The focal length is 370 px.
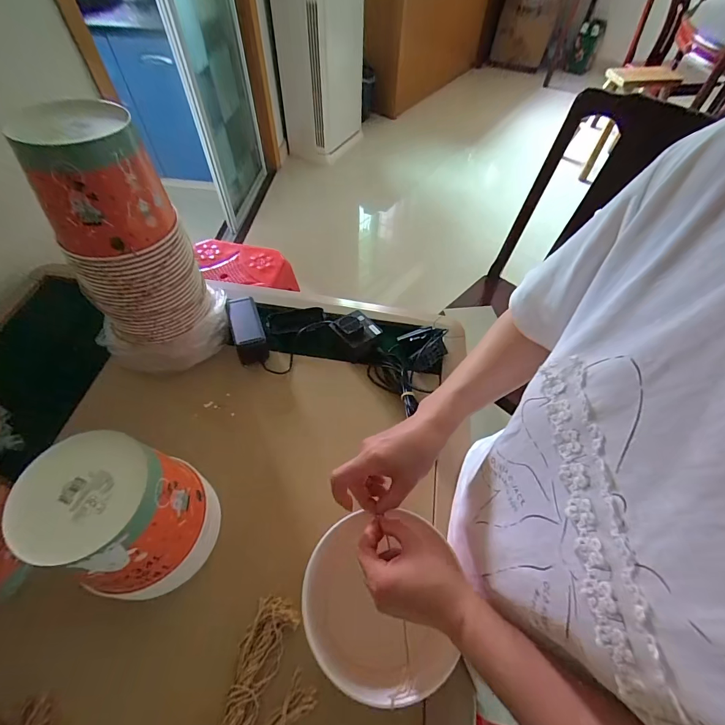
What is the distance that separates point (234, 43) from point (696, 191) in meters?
2.70

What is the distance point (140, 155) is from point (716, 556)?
0.65 m

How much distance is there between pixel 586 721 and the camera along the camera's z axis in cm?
26.5

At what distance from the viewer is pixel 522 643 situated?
301 millimetres

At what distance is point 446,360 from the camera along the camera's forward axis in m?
0.68

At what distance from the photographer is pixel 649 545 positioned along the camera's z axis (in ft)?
0.68

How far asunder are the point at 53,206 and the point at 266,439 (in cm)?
42.4

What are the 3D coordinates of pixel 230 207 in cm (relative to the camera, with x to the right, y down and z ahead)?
(-79.1, -92.7, 224.5)

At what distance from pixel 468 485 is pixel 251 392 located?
0.40 metres

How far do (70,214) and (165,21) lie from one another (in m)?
1.91

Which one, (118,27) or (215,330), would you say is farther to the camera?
(118,27)

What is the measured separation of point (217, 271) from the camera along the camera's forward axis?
106.5cm

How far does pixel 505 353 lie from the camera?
0.41 meters

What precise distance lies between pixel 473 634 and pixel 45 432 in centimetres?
70.8

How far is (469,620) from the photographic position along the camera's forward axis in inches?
12.50

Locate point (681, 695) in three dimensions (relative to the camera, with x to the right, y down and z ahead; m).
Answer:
(0.154, 0.161, 0.181)

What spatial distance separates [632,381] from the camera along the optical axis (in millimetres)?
234

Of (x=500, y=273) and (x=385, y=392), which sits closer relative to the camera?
(x=385, y=392)

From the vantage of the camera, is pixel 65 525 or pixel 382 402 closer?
pixel 65 525

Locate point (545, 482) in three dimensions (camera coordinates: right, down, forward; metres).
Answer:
(0.138, 0.091, 0.282)

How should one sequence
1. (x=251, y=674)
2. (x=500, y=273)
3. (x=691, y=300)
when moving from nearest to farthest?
(x=691, y=300)
(x=251, y=674)
(x=500, y=273)

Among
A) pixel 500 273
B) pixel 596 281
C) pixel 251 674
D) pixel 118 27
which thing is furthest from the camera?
pixel 118 27

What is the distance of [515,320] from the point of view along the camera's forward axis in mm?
411
